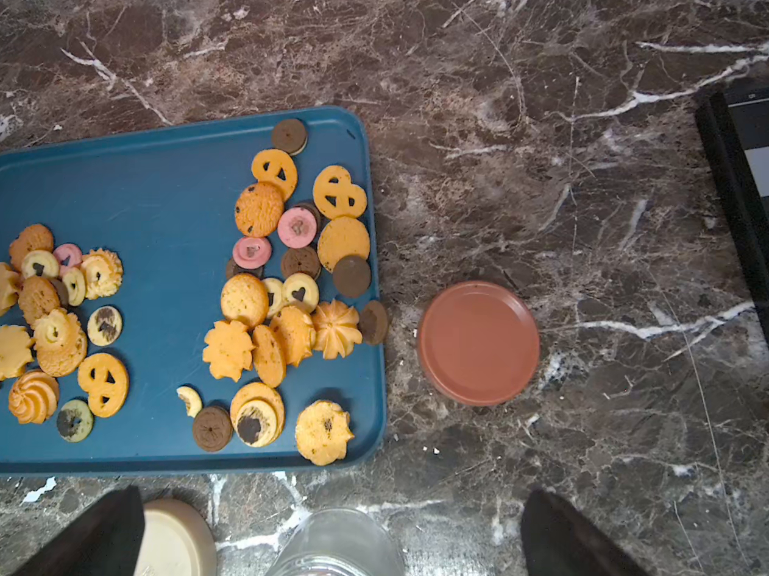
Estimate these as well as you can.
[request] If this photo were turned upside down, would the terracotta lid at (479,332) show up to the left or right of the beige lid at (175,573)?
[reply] Left.
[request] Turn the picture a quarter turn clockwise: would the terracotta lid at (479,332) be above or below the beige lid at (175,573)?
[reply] Below.
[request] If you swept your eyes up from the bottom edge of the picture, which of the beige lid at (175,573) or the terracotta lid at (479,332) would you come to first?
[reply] The beige lid.
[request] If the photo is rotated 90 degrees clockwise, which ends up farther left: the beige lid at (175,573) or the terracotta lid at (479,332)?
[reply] The beige lid.
